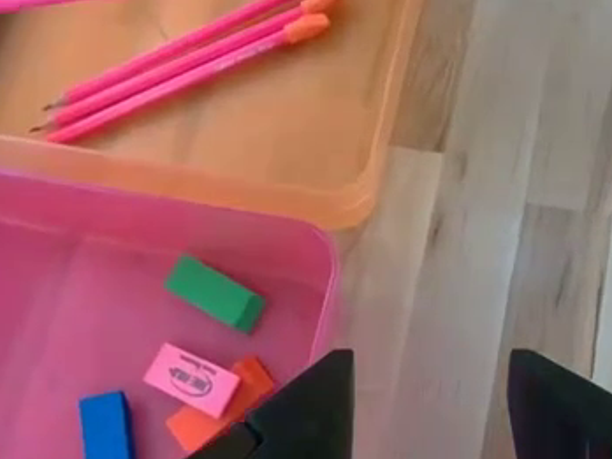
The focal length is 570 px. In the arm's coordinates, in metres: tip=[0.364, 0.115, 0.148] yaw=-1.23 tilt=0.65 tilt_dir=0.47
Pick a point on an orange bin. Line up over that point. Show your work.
Orange bin: pixel (266, 143)
Where the gripper would land: (446, 421)
Error right in the image: about -0.090 m
Error up in the image: about 0.143 m
Image right, in the arm's axes = (cos(yaw), sin(yaw)) = (cos(-1.23), sin(-1.23)) = (0.334, -0.942)
Image up, in the arm's axes = (-sin(yaw), cos(yaw)) = (0.942, 0.334)
Move = error right * image right + error up * image up = -0.090 * (0.334, -0.942) + 0.143 * (0.942, 0.334) = (0.105, 0.133) m
Goal = tip + move = (0.364, 0.115) + (0.105, 0.133) = (0.469, 0.248) m
Distance to move = sqrt(0.105^2 + 0.133^2) = 0.169 m
Lined up before moving (within 0.02 m)? 0.169 >= 0.02, so no
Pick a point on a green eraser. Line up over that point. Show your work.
Green eraser: pixel (199, 284)
Where the gripper would land: (446, 421)
Error right in the image: about -0.118 m
Error up in the image: about 0.066 m
Image right, in the arm's axes = (cos(yaw), sin(yaw)) = (cos(-1.23), sin(-1.23)) = (0.334, -0.942)
Image up, in the arm's axes = (-sin(yaw), cos(yaw)) = (0.942, 0.334)
Move = error right * image right + error up * image up = -0.118 * (0.334, -0.942) + 0.066 * (0.942, 0.334) = (0.023, 0.133) m
Goal = tip + move = (0.364, 0.115) + (0.023, 0.133) = (0.387, 0.248) m
Distance to move = sqrt(0.023^2 + 0.133^2) = 0.135 m
Lined up before moving (within 0.02 m)? 0.135 >= 0.02, so no
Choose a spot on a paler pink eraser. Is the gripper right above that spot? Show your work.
Paler pink eraser: pixel (183, 377)
Where the gripper would land: (446, 421)
Error right in the image: about -0.119 m
Error up in the image: about 0.020 m
Image right, in the arm's axes = (cos(yaw), sin(yaw)) = (cos(-1.23), sin(-1.23)) = (0.334, -0.942)
Image up, in the arm's axes = (-sin(yaw), cos(yaw)) = (0.942, 0.334)
Move = error right * image right + error up * image up = -0.119 * (0.334, -0.942) + 0.020 * (0.942, 0.334) = (-0.021, 0.119) m
Goal = tip + move = (0.364, 0.115) + (-0.021, 0.119) = (0.343, 0.234) m
Distance to move = sqrt((-0.021)^2 + 0.119^2) = 0.121 m
Lined up (within 0.02 m)? 0.121 >= 0.02, so no
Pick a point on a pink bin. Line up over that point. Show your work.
Pink bin: pixel (23, 315)
Where the gripper would land: (446, 421)
Error right in the image: about -0.212 m
Error up in the image: about 0.053 m
Image right, in the arm's axes = (cos(yaw), sin(yaw)) = (cos(-1.23), sin(-1.23)) = (0.334, -0.942)
Image up, in the arm's axes = (-sin(yaw), cos(yaw)) = (0.942, 0.334)
Move = error right * image right + error up * image up = -0.212 * (0.334, -0.942) + 0.053 * (0.942, 0.334) = (-0.021, 0.217) m
Goal = tip + move = (0.364, 0.115) + (-0.021, 0.217) = (0.343, 0.332) m
Distance to move = sqrt((-0.021)^2 + 0.217^2) = 0.218 m
Lined up before moving (within 0.02 m)? 0.218 >= 0.02, so no
